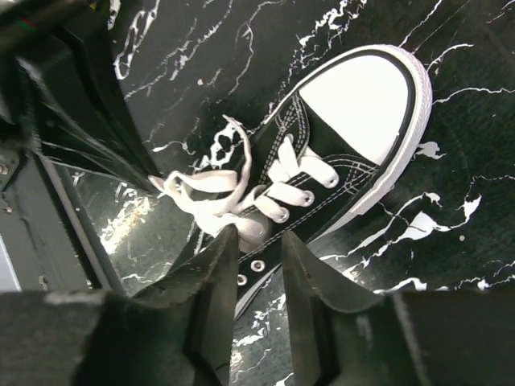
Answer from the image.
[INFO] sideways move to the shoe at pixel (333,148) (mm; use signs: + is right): 42
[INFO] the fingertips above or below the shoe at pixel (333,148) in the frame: below
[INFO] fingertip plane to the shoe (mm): 51
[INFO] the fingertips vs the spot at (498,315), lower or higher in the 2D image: higher
